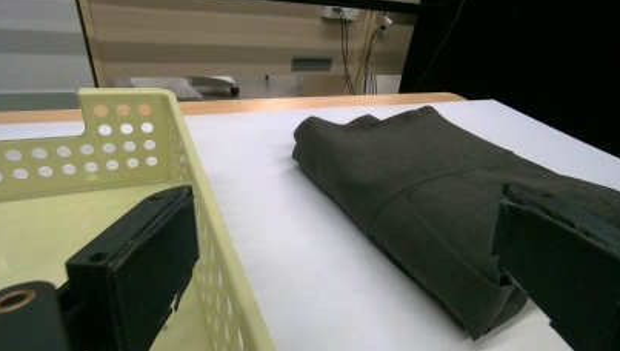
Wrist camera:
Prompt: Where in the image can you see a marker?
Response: The camera can't see the marker from here.

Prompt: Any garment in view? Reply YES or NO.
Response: YES

